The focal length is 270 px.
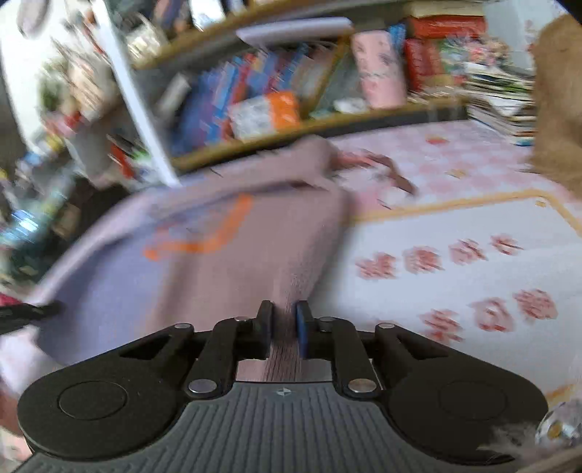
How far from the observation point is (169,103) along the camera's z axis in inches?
21.91

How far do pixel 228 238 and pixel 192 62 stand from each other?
578 mm

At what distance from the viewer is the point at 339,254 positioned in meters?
0.217

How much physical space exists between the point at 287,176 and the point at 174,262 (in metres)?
0.172

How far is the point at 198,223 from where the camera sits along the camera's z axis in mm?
341

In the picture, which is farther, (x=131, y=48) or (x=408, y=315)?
(x=131, y=48)

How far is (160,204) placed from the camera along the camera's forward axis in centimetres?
43.7

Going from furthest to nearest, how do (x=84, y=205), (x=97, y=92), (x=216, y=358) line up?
(x=84, y=205)
(x=97, y=92)
(x=216, y=358)

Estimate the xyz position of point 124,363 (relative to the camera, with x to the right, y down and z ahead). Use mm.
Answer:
(-41, 32, 58)

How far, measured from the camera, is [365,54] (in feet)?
1.333

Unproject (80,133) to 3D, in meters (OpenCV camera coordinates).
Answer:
(-0.716, -0.388, 0.715)

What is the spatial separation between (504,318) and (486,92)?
392 millimetres

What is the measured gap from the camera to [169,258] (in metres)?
0.288

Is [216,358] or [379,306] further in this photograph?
[379,306]

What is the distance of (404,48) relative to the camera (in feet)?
1.402

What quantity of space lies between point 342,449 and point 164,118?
72.8cm

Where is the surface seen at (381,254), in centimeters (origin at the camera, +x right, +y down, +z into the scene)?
(7.8, 0.9, 20.1)

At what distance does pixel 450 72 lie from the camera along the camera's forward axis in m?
0.432

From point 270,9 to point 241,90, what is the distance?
0.210 m

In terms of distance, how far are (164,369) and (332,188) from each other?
0.833 ft

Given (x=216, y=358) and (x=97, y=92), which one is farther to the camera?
(x=97, y=92)

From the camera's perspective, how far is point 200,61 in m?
0.572

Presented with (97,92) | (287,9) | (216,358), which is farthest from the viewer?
(97,92)
